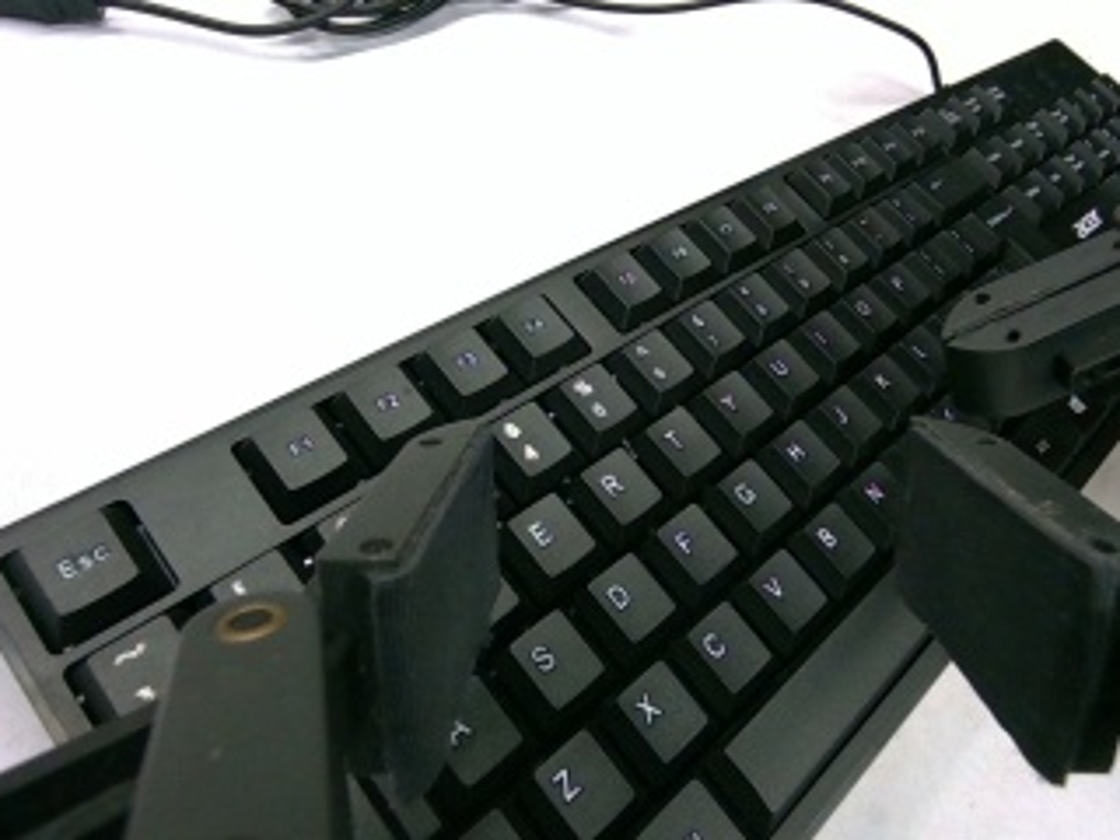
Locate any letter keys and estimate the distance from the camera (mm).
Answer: 687,547, 155 millimeters
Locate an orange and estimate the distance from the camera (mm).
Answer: I can't see the orange here.
